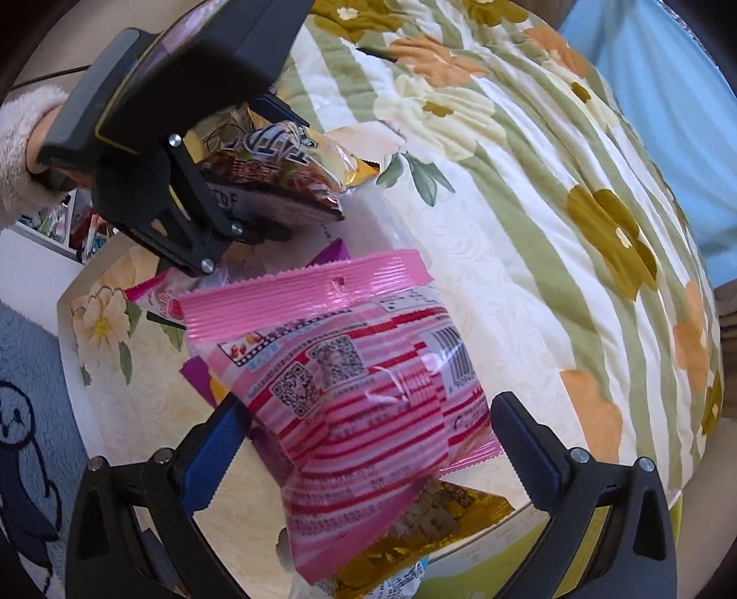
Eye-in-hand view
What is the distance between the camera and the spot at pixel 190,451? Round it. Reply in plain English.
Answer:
6 cm.
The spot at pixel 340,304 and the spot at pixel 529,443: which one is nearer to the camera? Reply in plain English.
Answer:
Closer: the spot at pixel 529,443
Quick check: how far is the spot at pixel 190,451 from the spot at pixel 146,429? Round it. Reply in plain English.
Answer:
roughly 21 cm
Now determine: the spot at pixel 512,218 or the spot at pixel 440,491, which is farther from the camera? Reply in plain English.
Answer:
The spot at pixel 512,218 is the farther one.
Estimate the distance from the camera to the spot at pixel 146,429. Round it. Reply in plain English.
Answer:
It's about 19 cm away.
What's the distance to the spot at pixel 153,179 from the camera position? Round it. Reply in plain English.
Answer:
Roughly 9 cm from the viewpoint.
